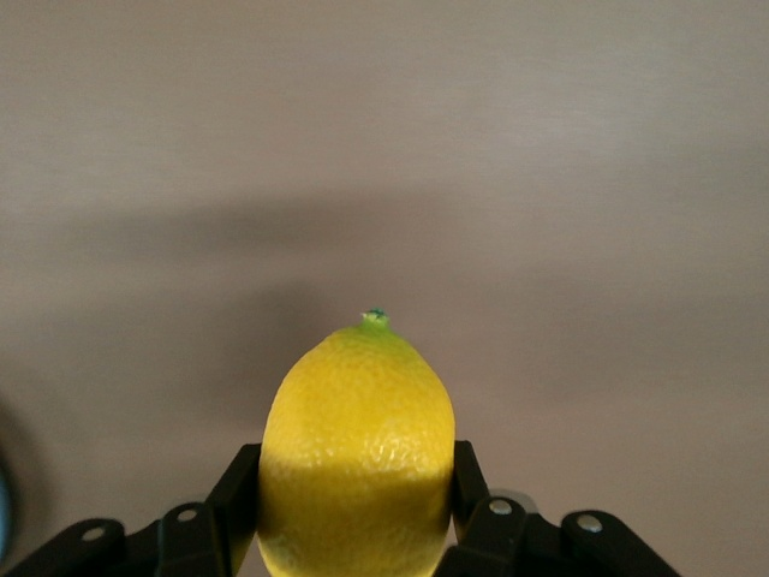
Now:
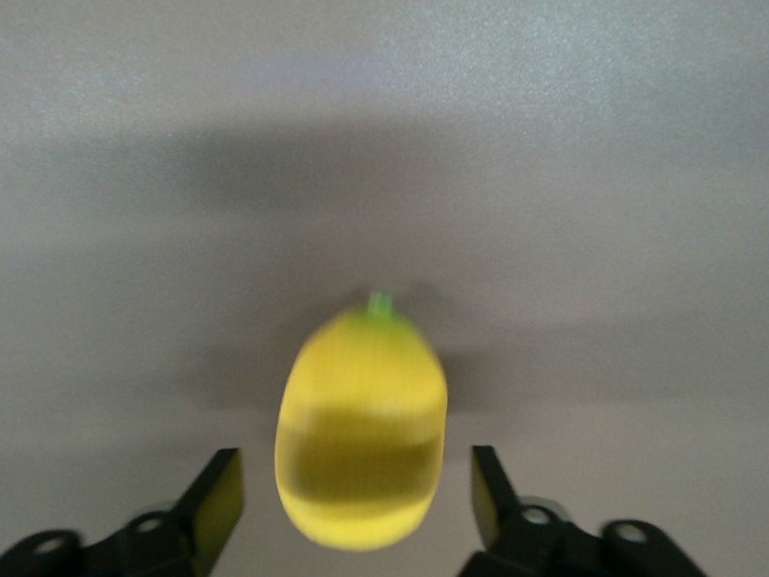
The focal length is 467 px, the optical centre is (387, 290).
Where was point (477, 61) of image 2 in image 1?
[566, 171]
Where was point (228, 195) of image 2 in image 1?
[399, 252]
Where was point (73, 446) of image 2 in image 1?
[254, 438]
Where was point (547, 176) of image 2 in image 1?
[609, 240]
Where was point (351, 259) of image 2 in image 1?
[478, 295]
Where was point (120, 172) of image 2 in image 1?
[327, 238]
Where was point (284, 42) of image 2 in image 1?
[446, 159]
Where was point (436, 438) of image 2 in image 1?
moved
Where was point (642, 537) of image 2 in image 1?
on the gripper
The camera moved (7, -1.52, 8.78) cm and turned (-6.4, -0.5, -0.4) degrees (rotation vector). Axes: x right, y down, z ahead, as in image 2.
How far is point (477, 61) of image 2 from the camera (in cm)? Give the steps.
Match in image 1: (566, 171)
Lens distortion: small
Corrected for the turn = (566, 171) rotated by (6.4, 0.5, 0.4) degrees = (578, 114)
Parallax in x = 578 − 477 = 101 px
Pixels from centre = 578 − 387 = 191 px
Depth = (focal length × move right − pixels from centre × move ahead) ÷ parallax = (467 × 7 − 191 × 8.78) ÷ 101 = (3269 − 1676.98) ÷ 101 = 1592.02 ÷ 101 = 15.8 cm
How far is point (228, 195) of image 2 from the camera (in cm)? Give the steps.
Match in image 1: (399, 252)
Lens distortion: small
Corrected for the turn = (399, 252) rotated by (6.4, 0.5, 0.4) degrees = (404, 199)
Parallax in x = 404 − 228 = 176 px
Pixels from centre = 404 − 387 = 17 px
Depth = (focal length × move right − pixels from centre × move ahead) ÷ parallax = (467 × 7 − 17 × 8.78) ÷ 176 = (3269 − 149.26) ÷ 176 = 3119.74 ÷ 176 = 17.7 cm
